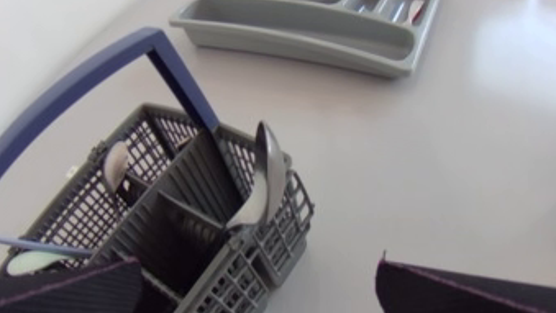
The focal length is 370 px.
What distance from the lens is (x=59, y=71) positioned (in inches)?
25.13

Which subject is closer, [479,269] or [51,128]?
[479,269]

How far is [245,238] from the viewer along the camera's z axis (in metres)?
0.20

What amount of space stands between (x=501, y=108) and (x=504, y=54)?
0.372 feet

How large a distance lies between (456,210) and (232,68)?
1.123ft

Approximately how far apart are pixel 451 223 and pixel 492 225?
4.1 cm

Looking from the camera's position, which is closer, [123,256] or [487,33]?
[123,256]

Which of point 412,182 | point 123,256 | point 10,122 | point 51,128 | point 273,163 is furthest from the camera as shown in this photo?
point 10,122

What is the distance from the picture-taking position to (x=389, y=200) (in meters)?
0.33

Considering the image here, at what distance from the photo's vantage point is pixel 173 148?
318mm

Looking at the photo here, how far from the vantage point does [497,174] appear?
32.2 cm

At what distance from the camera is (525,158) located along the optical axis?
0.33 m

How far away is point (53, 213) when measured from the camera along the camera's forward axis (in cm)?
24.0

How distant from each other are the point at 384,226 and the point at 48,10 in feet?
2.27

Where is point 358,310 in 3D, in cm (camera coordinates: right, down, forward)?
(6.5, 12.1, 27.2)

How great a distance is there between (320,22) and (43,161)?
0.45 metres

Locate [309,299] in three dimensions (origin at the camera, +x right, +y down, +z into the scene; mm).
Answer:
(26, 116, 287)

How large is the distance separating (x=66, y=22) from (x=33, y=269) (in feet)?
1.97

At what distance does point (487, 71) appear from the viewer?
413mm

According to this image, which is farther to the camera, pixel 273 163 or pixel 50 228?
pixel 50 228

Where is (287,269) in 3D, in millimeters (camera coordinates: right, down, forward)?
(8, 89, 284)

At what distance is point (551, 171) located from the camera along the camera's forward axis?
0.31m

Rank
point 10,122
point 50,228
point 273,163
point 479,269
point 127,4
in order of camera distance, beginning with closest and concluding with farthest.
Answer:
point 273,163
point 50,228
point 479,269
point 10,122
point 127,4
